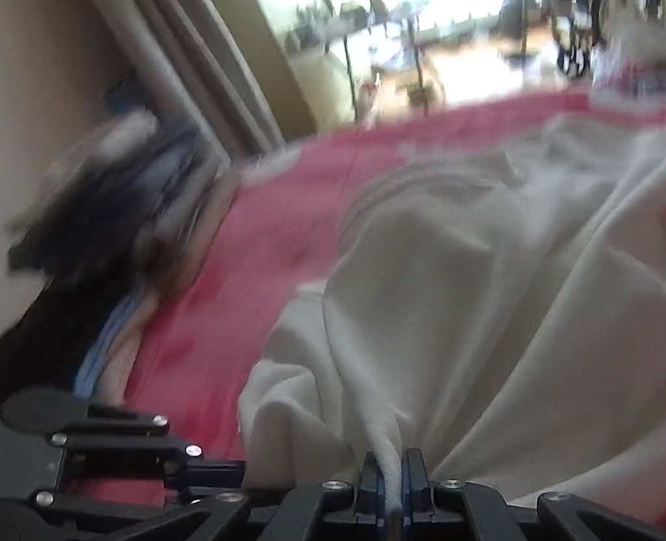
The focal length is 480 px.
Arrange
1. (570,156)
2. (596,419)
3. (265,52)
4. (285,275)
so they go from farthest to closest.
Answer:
1. (265,52)
2. (285,275)
3. (570,156)
4. (596,419)

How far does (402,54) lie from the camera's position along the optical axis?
267.0 cm

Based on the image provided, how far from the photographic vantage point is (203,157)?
0.681m

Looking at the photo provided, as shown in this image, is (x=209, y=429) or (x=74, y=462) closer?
(x=74, y=462)

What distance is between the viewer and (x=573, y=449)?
5.43 inches

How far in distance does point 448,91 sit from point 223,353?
2.120 m

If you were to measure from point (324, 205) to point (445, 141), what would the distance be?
6.75 inches

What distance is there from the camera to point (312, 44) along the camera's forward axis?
1952mm

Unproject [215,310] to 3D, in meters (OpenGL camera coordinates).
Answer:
(-0.125, -0.040, -0.509)

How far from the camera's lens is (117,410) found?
9.60 inches

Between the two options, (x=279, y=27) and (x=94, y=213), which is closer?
(x=94, y=213)

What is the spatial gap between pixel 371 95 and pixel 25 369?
2.350 m

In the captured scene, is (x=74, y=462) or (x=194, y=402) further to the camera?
(x=194, y=402)

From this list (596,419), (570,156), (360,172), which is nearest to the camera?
(596,419)

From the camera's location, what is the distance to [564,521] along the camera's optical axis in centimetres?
6.9

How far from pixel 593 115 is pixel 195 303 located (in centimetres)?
51.6

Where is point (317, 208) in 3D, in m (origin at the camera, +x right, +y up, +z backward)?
(-0.019, 0.074, -0.582)

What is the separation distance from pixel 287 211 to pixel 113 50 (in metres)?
1.403

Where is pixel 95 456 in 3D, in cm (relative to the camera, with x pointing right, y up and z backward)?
(-11.9, -8.5, -20.6)

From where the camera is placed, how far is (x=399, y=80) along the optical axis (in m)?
2.557

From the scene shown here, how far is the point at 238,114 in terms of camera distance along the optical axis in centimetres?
163.9

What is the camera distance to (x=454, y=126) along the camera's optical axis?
24.10 inches

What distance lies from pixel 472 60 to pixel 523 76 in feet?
1.623
